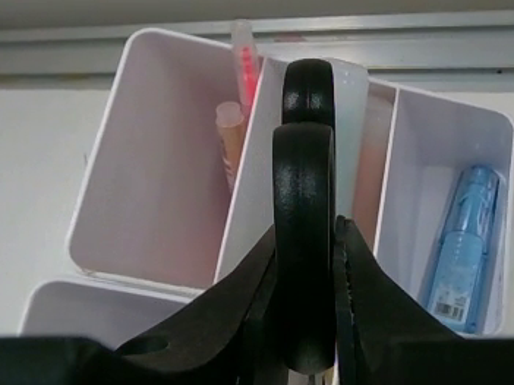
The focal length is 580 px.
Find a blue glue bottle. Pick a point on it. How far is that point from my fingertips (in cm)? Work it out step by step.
Where the fingertips would meet: at (316, 234), depth ~ 14.9 cm
Blue glue bottle: at (462, 261), depth ~ 27.9 cm
Forward = object depth - fingertip depth = 27.9 - 14.9 = 13.0 cm
Right of the fingertips ~ 6.6 cm
Down from the fingertips ~ 3.0 cm
Distance = sqrt(forward**2 + right**2 + down**2) = sqrt(13.0**2 + 6.6**2 + 3.0**2) = 14.9 cm
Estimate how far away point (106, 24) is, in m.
0.459
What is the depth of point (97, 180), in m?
0.207
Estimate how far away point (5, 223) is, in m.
0.375
